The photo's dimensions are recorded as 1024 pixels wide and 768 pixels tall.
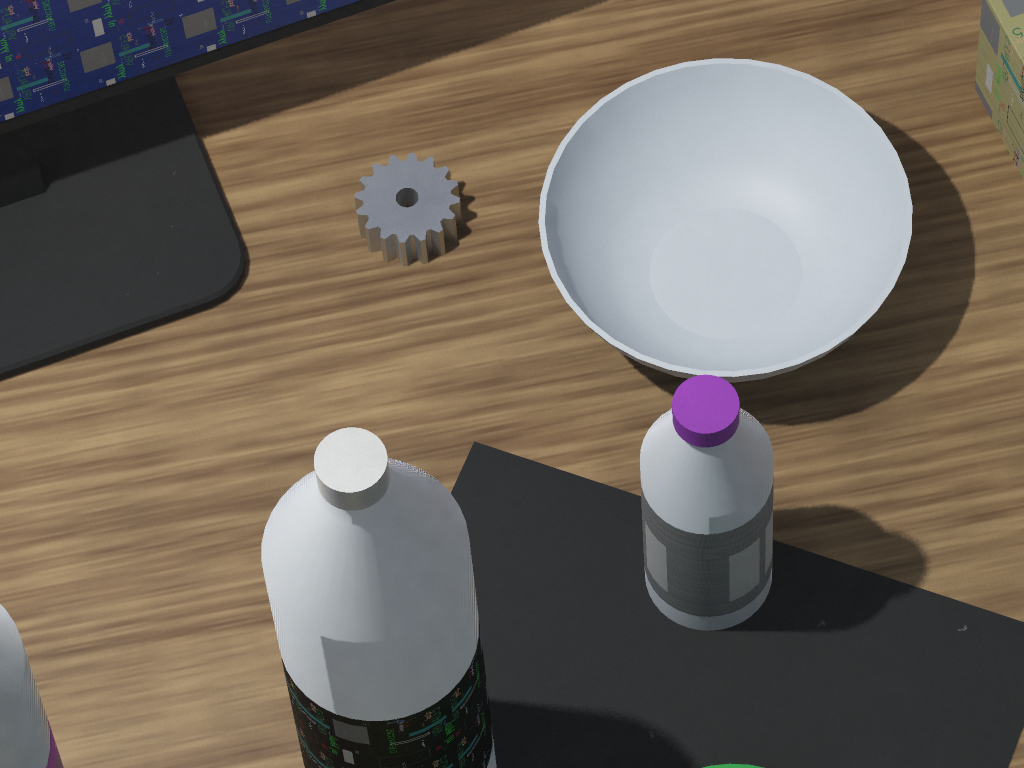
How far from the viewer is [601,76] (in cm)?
223.7

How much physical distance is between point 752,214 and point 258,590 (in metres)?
0.315

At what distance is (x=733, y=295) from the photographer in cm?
216.5

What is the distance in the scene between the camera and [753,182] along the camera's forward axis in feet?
7.189

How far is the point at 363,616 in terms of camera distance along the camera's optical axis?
1819mm

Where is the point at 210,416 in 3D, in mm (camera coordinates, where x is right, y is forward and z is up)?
(-148, 2150, -16)

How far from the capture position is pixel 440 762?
1.947m

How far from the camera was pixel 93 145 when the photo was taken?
221.9 cm

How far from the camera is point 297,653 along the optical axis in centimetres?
186.4

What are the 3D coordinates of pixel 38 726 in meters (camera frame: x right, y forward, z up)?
(-0.201, 1.866, -0.146)

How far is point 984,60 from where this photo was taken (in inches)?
86.08

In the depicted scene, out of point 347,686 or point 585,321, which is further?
point 585,321

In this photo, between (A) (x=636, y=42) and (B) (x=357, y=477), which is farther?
(A) (x=636, y=42)

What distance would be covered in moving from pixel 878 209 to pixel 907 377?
84mm

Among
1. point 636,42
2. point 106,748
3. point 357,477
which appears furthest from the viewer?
point 636,42

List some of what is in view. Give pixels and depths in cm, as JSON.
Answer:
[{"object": "bottle", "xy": [707, 507], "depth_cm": 197.5}]

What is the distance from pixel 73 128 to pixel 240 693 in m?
0.327

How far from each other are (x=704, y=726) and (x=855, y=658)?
7.9 centimetres
